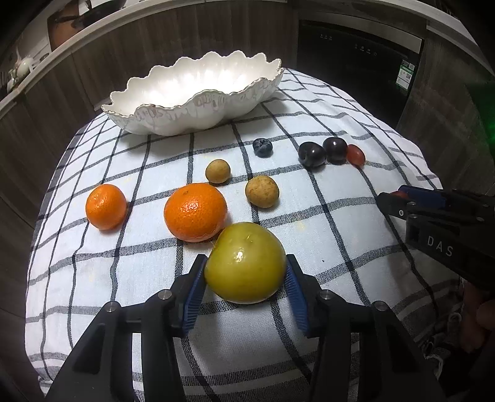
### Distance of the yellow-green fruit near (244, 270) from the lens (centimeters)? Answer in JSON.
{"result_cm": 8.6}

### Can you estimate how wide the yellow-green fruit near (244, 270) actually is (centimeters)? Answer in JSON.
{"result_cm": 4.0}

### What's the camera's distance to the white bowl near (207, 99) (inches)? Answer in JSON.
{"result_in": 6.2}

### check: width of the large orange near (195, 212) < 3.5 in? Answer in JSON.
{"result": true}

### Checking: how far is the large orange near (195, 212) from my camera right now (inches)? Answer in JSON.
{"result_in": 4.7}

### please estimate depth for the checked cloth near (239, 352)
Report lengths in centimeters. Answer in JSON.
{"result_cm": 9.6}

